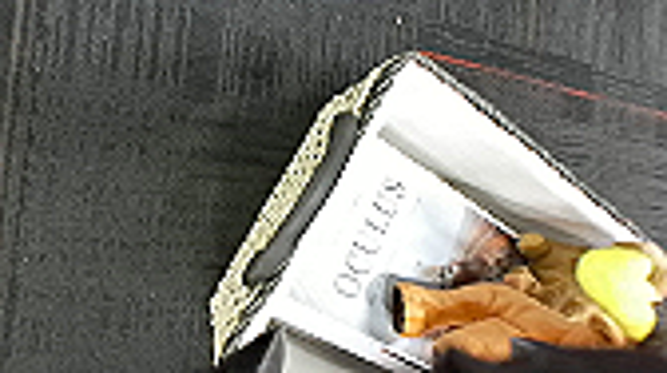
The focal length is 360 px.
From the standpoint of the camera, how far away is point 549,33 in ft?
1.926

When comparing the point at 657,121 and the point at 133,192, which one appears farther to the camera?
the point at 657,121

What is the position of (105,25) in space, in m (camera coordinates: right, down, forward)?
(-0.223, -0.170, 0.352)

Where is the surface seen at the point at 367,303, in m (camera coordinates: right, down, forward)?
(0.036, 0.100, 0.332)

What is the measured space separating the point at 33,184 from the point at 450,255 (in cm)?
41.2

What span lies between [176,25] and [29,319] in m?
0.323

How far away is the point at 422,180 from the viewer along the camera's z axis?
362 mm

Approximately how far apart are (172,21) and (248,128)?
134mm

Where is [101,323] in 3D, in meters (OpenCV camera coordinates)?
(-0.227, 0.127, 0.353)

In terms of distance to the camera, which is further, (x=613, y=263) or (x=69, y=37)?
(x=69, y=37)

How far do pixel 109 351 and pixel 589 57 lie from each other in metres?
0.828

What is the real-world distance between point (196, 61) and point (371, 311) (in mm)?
316

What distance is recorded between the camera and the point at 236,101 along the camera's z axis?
0.396 metres

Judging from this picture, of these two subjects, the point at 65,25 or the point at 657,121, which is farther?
the point at 657,121

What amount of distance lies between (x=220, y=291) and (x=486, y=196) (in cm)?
31.5

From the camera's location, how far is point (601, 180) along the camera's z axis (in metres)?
0.616

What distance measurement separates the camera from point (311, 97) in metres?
0.426

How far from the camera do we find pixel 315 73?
0.428 m

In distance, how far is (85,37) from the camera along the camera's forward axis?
0.346 metres

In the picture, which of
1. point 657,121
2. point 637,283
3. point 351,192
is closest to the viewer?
point 637,283

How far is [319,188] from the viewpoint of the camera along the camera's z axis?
207mm

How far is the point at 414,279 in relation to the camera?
350mm

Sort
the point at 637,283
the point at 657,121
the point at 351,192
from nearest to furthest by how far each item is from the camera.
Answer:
the point at 637,283 < the point at 351,192 < the point at 657,121
